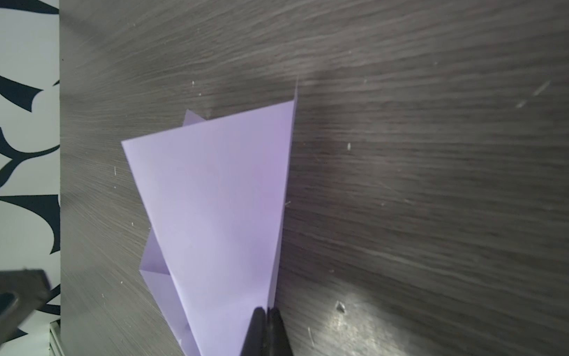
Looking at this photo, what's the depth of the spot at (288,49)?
About 5.0 inches.
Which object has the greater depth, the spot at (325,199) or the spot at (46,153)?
The spot at (46,153).
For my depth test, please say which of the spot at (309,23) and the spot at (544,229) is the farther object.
The spot at (309,23).
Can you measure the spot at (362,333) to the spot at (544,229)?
About 2.9 inches.
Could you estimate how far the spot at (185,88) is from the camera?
About 7.1 inches.
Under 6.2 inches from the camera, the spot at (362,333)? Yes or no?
Yes.
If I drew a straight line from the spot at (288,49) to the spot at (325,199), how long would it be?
About 3.1 inches.
